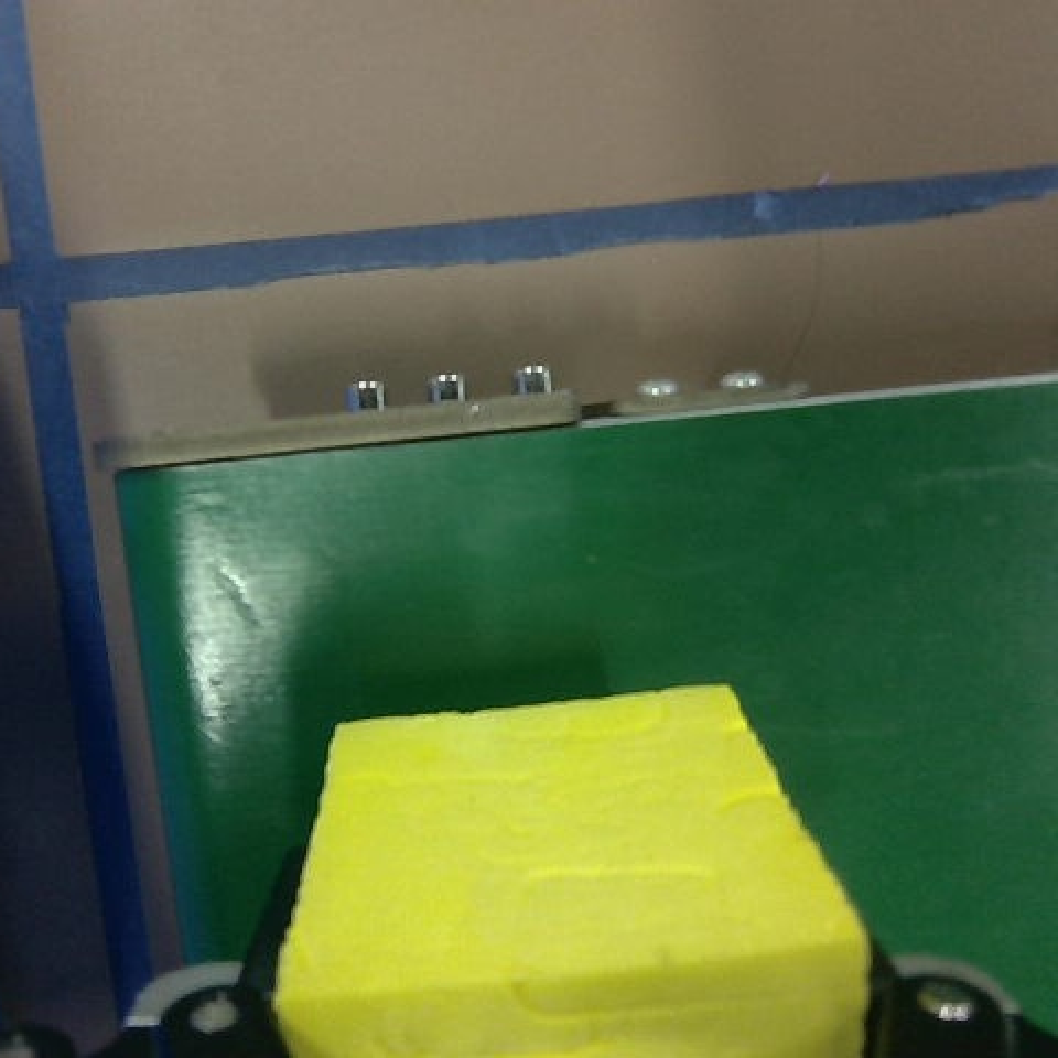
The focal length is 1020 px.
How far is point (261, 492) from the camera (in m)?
0.173
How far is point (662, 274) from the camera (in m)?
0.240
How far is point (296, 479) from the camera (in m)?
0.173
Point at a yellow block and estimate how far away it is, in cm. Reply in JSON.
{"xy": [594, 880], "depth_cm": 12.1}
